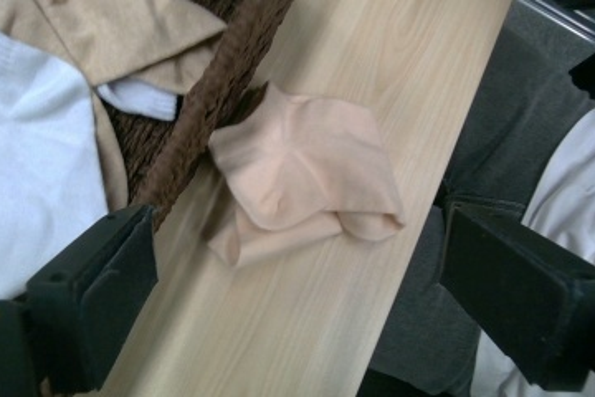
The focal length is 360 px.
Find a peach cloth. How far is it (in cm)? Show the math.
Position in the image: (303, 174)
Edge pixels: (280, 90), (308, 244)
Apparent size = sqrt((308 - 280)^2 + (244 - 90)^2) = 157 px
Real size: about 10.4 cm
Distance = focal length * real size / apparent size = 360 * 10.4 / 157 = 23.8 cm
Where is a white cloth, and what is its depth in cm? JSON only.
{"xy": [15, 166], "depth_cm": 19.2}
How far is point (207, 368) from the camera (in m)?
0.222
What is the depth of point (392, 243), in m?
0.252
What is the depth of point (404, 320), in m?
0.326
